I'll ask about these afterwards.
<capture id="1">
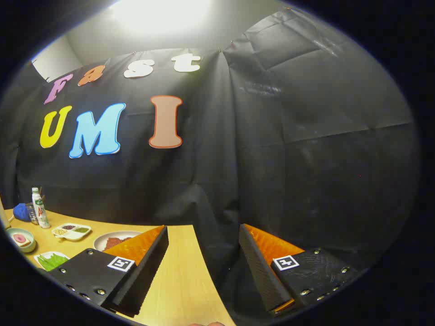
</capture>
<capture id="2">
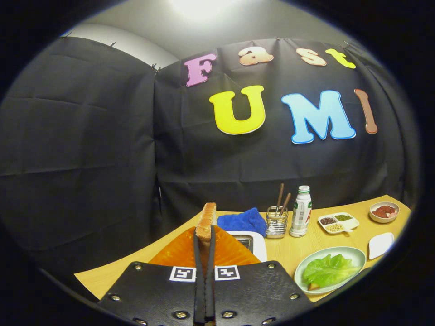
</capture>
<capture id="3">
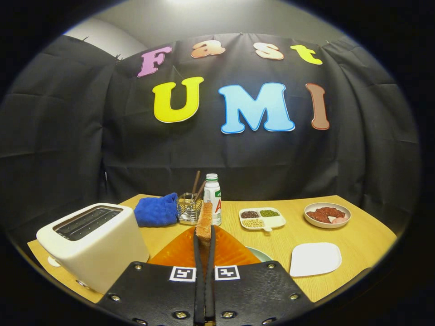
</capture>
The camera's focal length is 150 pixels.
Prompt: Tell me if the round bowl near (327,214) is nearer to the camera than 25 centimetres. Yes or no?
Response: no

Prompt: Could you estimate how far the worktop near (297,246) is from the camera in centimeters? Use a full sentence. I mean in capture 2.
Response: The worktop near (297,246) appears at a camera distance of 34.1 centimetres.

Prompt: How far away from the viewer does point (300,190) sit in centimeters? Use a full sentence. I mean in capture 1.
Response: The picture puts point (300,190) at a depth of 50.4 centimetres.

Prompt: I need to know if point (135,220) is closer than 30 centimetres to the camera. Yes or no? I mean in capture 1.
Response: no

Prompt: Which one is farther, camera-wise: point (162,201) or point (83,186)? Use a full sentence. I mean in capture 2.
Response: Of point (162,201) and point (83,186), the one with the larger depth is point (162,201).

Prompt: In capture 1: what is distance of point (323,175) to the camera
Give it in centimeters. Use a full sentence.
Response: The camera's distance to point (323,175) comes out to 44.7 centimetres.

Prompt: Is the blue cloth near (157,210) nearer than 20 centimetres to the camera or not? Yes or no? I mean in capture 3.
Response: no

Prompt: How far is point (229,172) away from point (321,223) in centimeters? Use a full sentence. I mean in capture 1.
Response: Taking depth into account, point (229,172) and point (321,223) are 47.7 centimetres apart.

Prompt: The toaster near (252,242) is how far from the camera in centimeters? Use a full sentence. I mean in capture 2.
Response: Seen from the camera, the toaster near (252,242) lies at a depth of 19.4 centimetres.

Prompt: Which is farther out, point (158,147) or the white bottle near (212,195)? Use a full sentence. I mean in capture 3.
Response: Of point (158,147) and the white bottle near (212,195), the one with the larger depth is point (158,147).

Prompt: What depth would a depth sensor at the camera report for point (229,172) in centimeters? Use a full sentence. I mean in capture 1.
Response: The camera is separated from point (229,172) by 65.7 centimetres.

